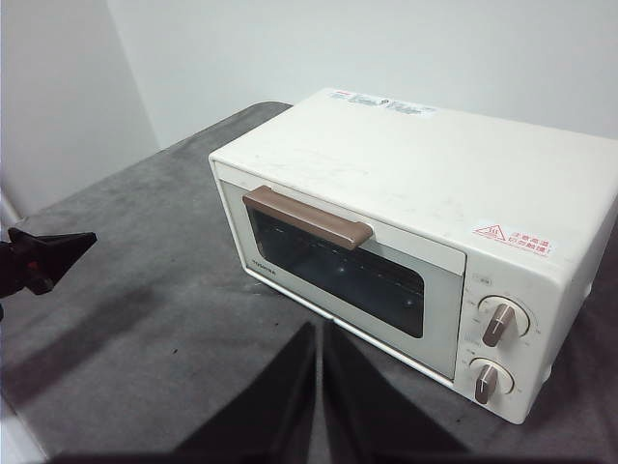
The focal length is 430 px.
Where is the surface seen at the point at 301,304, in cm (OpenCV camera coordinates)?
(-1.9, 9.4, 55.5)

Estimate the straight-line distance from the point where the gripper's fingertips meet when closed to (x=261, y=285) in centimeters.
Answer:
47.4

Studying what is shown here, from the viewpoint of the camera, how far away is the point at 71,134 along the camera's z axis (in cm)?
135.3

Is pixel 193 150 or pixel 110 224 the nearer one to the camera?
pixel 110 224

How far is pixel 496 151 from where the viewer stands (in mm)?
405

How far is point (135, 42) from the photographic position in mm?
1297

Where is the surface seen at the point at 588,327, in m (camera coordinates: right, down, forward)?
(0.299, 0.106, 0.482)

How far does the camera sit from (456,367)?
1.287 ft

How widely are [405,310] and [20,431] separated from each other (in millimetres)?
420

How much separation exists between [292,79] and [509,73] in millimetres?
482

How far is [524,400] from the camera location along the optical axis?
0.358 metres

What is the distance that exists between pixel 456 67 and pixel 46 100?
1.149 m

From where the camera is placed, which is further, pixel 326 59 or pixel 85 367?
pixel 326 59

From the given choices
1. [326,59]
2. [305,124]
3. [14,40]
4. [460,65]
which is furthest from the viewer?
[14,40]

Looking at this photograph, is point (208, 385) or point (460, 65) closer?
point (208, 385)

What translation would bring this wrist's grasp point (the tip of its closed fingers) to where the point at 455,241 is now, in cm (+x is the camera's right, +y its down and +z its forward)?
(10.0, -2.2, 19.4)

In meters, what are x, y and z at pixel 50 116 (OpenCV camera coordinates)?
(-0.786, -0.338, 1.292)

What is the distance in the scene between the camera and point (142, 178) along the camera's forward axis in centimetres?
86.5

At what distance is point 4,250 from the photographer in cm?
42.7

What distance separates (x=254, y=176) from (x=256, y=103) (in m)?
0.731

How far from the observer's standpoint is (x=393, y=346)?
0.453 metres

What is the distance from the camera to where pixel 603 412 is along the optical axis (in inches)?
16.02

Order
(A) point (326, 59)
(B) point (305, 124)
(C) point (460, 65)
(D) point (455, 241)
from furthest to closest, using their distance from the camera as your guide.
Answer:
(A) point (326, 59)
(C) point (460, 65)
(B) point (305, 124)
(D) point (455, 241)

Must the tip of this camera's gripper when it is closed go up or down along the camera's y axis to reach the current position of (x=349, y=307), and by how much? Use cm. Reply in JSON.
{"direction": "down", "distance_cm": 5.4}

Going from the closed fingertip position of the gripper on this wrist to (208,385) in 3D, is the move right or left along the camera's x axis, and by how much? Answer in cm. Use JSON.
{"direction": "left", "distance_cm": 12.0}

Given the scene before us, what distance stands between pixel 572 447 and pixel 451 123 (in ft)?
1.067

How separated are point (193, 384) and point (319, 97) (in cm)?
37.6
